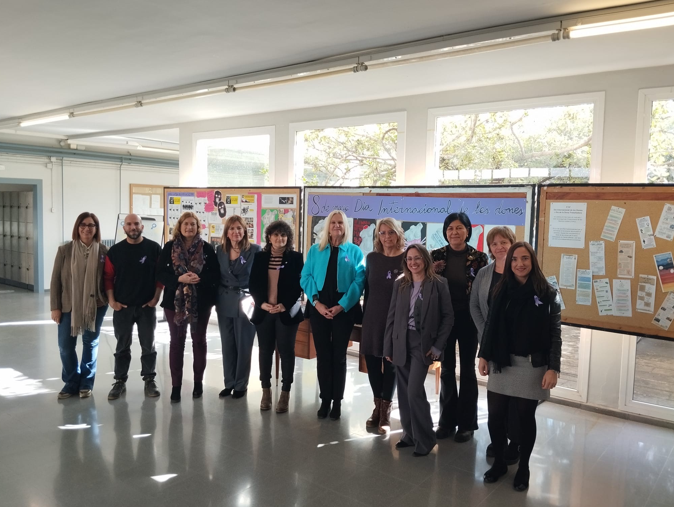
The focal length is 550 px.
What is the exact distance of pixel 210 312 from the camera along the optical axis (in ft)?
15.1

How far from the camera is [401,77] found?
4944mm

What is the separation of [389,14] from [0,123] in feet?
24.7

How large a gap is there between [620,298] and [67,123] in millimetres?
8148

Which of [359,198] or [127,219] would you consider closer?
[127,219]

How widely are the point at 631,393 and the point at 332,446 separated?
2.66m

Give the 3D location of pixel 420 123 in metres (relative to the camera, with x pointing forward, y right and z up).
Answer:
(5.70, 0.87, 1.36)

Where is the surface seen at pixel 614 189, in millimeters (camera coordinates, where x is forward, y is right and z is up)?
(4237, 2156, 494)

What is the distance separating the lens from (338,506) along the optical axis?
3080 mm

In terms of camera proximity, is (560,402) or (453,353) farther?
(560,402)

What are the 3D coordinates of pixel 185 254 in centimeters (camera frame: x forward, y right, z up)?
(446, -123, 0)

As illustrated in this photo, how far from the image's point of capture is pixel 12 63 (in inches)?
190

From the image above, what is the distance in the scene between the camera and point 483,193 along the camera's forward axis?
4.81 metres

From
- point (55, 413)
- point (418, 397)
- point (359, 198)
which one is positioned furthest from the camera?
point (359, 198)

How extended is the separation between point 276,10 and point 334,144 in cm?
307

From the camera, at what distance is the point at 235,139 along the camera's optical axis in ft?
24.6

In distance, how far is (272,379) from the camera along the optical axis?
537 cm

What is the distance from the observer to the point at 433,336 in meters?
3.60

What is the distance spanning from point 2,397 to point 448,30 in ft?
15.2

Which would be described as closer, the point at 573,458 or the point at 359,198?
the point at 573,458

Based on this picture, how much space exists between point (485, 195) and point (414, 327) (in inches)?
68.9

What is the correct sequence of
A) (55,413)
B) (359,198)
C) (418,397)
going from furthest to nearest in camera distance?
(359,198) > (55,413) > (418,397)

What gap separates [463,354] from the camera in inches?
153
